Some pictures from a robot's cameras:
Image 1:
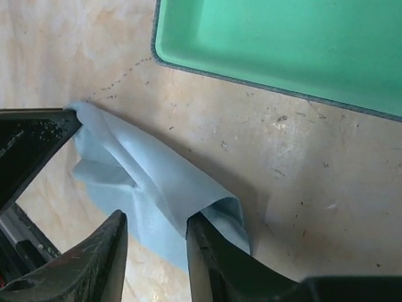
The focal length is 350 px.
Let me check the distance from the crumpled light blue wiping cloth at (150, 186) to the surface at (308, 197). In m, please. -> Estimated: 0.071 m.
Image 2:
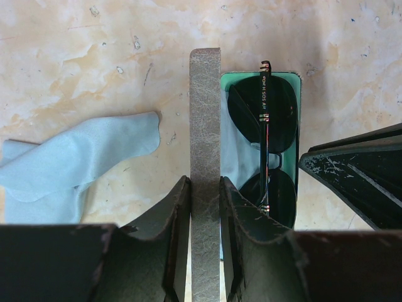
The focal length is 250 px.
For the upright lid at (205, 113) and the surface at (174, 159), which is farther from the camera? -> That's the surface at (174, 159).
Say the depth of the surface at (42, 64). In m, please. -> It's about 0.186 m away.
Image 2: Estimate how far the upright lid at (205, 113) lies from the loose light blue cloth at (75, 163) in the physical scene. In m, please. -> Best guess: 0.113 m.
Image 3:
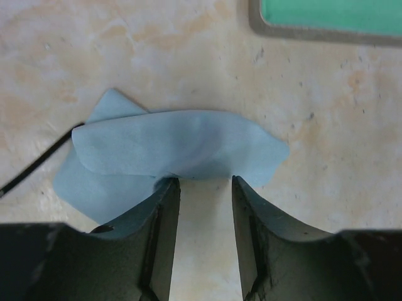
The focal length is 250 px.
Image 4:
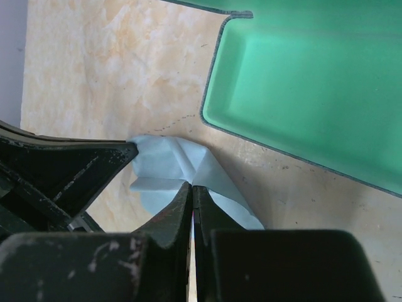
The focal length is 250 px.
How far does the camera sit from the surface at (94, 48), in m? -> Around 0.288 m.
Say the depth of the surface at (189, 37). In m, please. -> Roughly 0.187 m from the viewpoint.
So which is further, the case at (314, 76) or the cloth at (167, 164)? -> The cloth is further away.
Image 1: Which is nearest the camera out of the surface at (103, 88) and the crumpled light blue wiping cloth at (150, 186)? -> The crumpled light blue wiping cloth at (150, 186) sits closer.
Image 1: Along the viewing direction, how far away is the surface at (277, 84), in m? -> 0.114 m from the camera.
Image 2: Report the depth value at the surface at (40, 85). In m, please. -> That's 0.187 m.
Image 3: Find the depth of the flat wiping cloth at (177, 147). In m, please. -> Somewhere near 0.144 m.
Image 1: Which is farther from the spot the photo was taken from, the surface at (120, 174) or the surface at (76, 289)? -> The surface at (120, 174).
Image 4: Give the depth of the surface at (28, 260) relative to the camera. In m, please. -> Around 0.031 m.
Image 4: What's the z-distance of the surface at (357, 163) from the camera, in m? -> That's 0.113 m.
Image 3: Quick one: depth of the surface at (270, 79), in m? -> 0.156 m, roughly.
